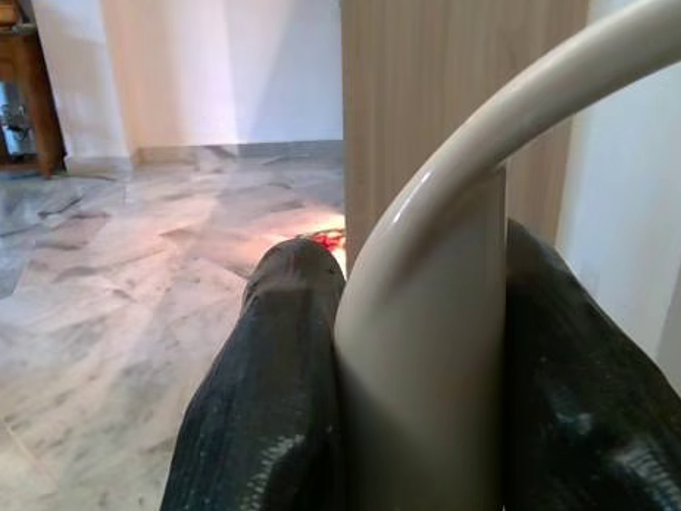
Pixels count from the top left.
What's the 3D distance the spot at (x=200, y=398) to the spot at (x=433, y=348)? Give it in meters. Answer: Close to 0.025 m.
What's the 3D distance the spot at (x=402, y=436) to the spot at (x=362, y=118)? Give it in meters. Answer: Close to 1.110 m.
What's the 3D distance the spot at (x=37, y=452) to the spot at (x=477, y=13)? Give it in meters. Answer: Close to 1.196 m.
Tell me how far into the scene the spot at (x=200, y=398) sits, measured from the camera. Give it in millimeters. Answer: Estimated at 63 mm.
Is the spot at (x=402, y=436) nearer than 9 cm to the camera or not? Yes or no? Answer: yes
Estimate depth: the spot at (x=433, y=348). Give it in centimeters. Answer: I'd estimate 6.3 cm.
